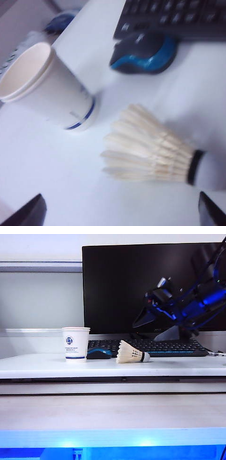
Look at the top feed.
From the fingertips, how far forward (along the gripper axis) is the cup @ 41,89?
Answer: 12cm
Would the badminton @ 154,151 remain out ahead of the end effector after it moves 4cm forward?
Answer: yes
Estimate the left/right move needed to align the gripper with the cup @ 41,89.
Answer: left: 9cm
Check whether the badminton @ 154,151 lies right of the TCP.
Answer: yes
